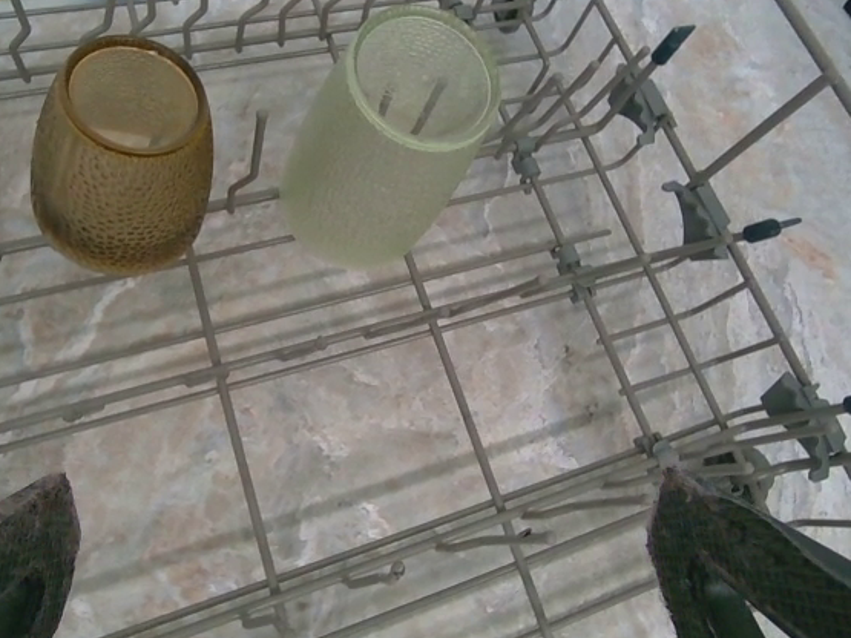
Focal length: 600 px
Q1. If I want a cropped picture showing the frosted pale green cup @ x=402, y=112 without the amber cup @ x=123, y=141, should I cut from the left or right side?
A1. left

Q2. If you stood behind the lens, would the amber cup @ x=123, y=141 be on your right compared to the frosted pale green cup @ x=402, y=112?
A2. no

